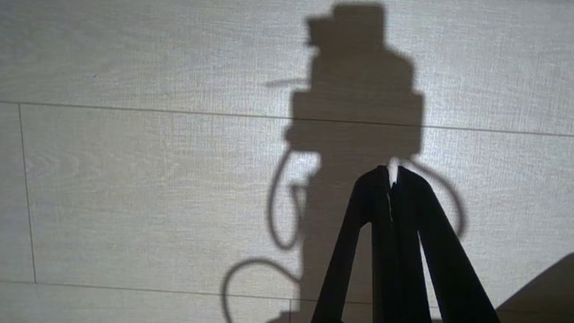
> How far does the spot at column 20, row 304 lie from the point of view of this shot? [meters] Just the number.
0.574
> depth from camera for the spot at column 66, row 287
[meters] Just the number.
0.562
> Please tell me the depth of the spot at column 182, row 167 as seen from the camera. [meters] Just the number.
0.521
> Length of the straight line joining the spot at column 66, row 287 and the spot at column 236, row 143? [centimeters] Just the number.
25.7
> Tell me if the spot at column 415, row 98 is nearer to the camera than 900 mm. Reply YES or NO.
YES
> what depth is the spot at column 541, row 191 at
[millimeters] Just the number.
475
